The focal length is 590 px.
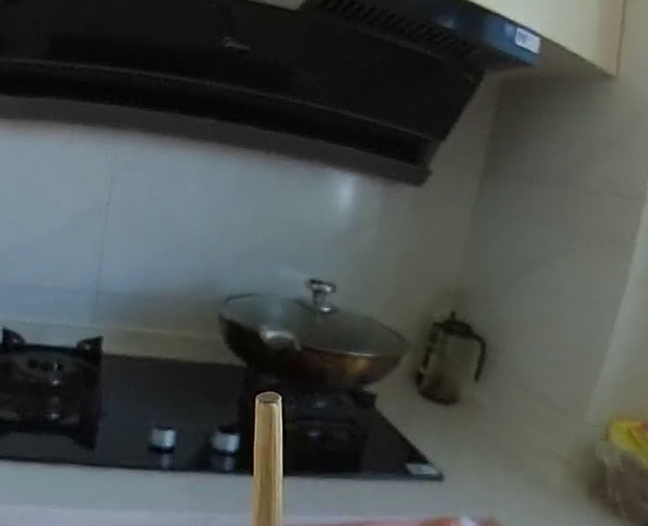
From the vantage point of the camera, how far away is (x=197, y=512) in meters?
0.612

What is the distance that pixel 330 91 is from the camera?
40.36 inches

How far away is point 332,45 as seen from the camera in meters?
0.968

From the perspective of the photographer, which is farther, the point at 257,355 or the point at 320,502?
the point at 257,355

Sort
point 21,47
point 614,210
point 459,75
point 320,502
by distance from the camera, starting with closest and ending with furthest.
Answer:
point 320,502, point 21,47, point 614,210, point 459,75

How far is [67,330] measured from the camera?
3.489ft

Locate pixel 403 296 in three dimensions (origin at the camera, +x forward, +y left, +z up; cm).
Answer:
(131.7, -17.7, -7.2)

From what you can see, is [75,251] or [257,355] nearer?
[257,355]

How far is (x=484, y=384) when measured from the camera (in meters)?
1.184

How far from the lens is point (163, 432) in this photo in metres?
0.725

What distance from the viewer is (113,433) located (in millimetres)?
742

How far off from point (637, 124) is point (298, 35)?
1.926 ft

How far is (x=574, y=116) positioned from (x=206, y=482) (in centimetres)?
92.9

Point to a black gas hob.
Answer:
(170, 414)

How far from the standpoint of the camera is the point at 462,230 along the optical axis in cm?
134.2

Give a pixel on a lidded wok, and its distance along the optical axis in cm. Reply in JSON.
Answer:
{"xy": [314, 338], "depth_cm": 85.3}

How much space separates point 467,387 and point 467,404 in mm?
35

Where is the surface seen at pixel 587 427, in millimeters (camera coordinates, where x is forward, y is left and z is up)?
(923, -461, -260)

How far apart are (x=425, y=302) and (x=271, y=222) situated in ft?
1.322
